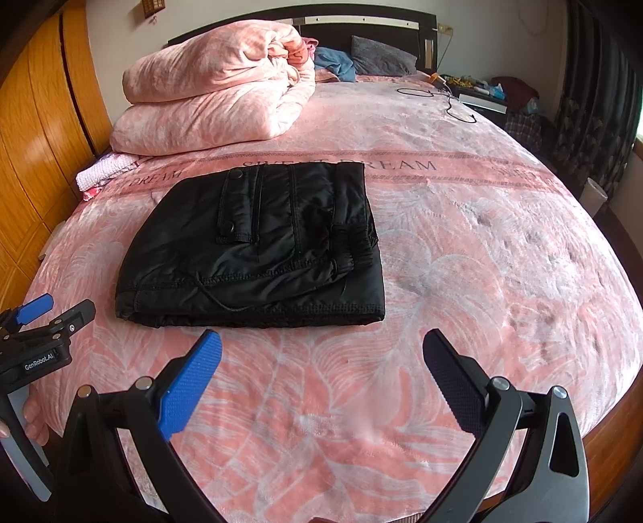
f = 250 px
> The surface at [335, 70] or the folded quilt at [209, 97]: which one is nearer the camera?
The folded quilt at [209, 97]
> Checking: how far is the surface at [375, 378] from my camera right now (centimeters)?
22.5 centimeters
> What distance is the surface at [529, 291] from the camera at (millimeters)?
264 millimeters
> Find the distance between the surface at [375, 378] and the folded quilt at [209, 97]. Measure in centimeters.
73.6 centimeters
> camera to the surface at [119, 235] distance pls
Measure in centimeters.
39.4 centimeters
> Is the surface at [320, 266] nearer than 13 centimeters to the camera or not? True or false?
False
